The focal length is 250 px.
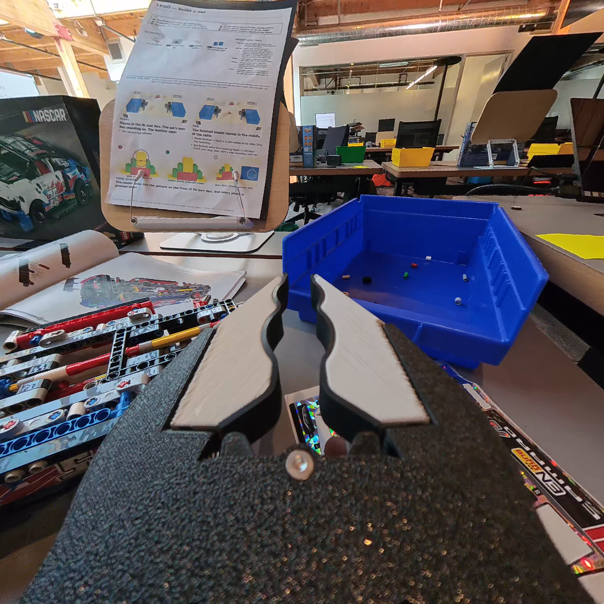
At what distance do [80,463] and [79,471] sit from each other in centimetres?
1.0

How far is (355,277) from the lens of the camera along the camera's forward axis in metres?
0.400

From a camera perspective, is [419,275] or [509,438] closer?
[509,438]

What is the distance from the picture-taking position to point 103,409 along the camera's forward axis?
129mm

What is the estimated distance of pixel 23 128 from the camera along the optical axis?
0.468 metres

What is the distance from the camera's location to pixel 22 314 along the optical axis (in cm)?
29.1

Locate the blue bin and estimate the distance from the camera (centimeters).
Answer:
(510, 313), 20.6 centimeters

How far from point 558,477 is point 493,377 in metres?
0.083

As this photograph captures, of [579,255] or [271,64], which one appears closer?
[579,255]

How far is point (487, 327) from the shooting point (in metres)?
0.239

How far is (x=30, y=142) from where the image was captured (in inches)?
18.87

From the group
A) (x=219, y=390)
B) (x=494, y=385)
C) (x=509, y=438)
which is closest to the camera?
(x=219, y=390)

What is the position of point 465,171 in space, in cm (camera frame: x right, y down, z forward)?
(88.9, -71.0, 138.0)

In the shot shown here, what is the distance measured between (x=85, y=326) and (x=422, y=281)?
402 millimetres

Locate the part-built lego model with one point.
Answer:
(91, 353)

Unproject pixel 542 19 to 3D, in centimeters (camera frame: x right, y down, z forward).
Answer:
(435.9, -511.7, 458.7)

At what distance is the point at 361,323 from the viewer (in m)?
0.097

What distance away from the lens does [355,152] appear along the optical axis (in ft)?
5.672

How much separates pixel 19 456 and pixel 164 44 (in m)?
0.671
